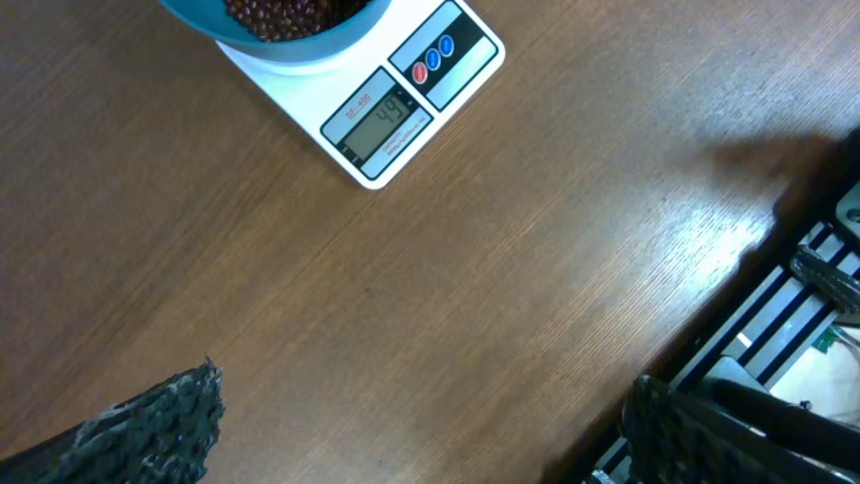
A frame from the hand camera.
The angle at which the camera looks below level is 88 degrees.
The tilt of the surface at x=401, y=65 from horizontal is 6 degrees.
